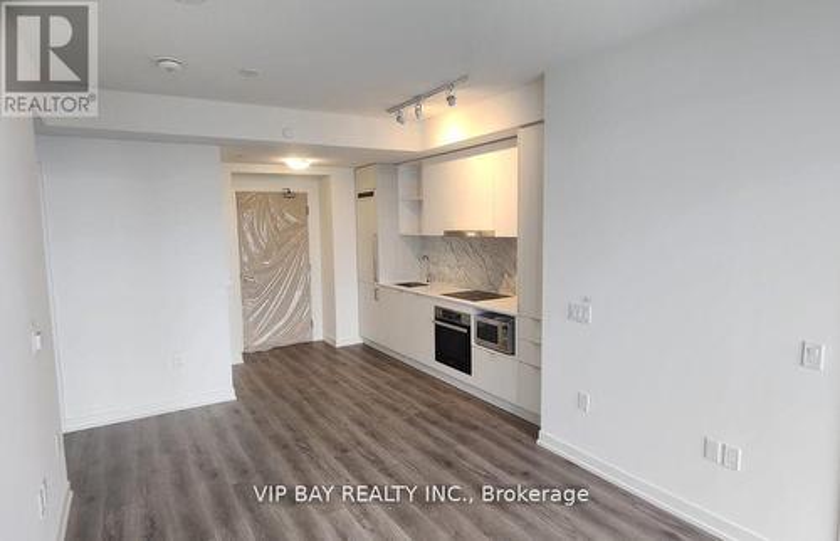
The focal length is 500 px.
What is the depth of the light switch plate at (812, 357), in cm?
210.4
